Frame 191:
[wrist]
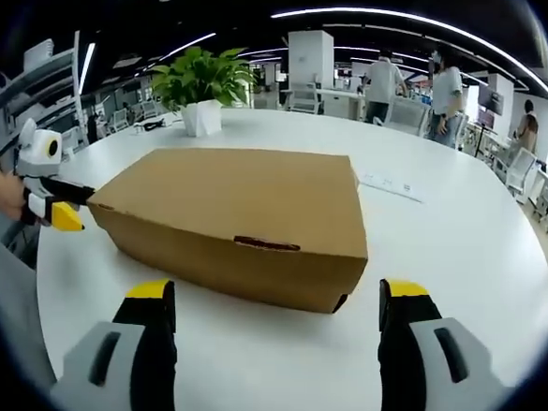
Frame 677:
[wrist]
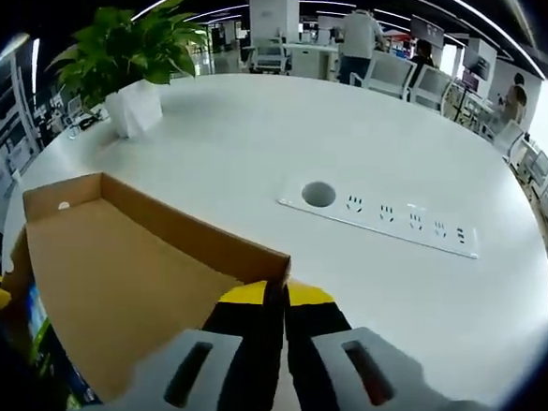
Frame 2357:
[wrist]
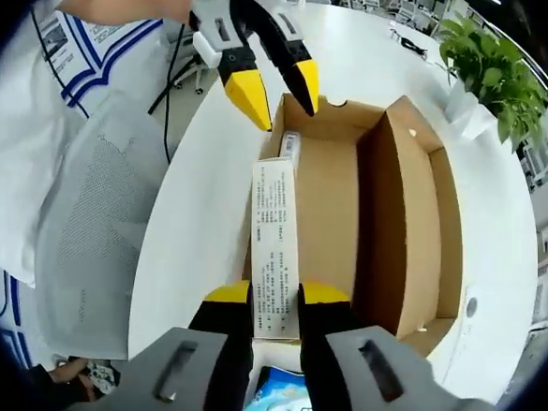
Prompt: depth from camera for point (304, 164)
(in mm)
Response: 296

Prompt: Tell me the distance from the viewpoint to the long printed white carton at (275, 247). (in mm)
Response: 114

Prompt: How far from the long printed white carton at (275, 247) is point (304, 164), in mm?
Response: 208

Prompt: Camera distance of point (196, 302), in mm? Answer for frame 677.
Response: 138

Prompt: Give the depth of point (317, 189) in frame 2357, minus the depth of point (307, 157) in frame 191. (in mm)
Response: 69

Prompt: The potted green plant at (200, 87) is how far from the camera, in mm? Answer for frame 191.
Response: 528

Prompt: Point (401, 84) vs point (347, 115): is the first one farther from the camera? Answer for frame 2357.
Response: yes

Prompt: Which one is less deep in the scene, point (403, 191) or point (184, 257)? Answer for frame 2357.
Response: point (403, 191)

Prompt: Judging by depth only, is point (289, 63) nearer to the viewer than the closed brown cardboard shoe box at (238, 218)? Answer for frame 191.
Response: no

